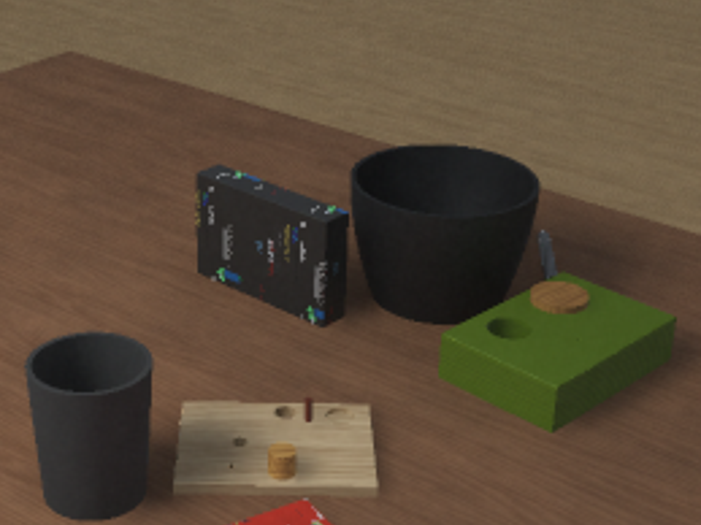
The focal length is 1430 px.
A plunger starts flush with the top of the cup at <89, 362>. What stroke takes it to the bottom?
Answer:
9.7 centimetres
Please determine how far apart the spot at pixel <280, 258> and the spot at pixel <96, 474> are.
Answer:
33.2 centimetres
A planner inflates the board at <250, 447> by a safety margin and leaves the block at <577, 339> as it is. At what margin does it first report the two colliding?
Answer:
8.0 centimetres
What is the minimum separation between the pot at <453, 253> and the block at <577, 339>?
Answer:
2.5 centimetres
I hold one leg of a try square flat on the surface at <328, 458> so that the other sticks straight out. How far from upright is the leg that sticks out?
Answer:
0 deg
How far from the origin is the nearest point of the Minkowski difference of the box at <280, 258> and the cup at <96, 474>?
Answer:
24.7 centimetres
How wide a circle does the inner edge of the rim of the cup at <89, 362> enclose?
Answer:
7.6 centimetres
